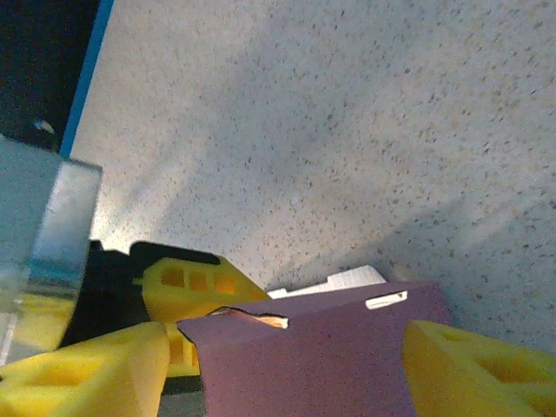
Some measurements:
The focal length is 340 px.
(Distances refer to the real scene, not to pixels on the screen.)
As the crow flies, the spot at (74, 294) to the spot at (473, 219) is 20 cm.
The distance between the lens and the spot at (146, 201) is 41 cm.
Between the spot at (473, 219) and the spot at (234, 374), the object deeper in the scene is the spot at (473, 219).
The camera sees the spot at (40, 160) at a depth of 8 cm.
Between the spot at (255, 394) and the spot at (378, 251), the more distant from the lens is the spot at (378, 251).
The picture puts the spot at (74, 294) at a depth of 7 cm.
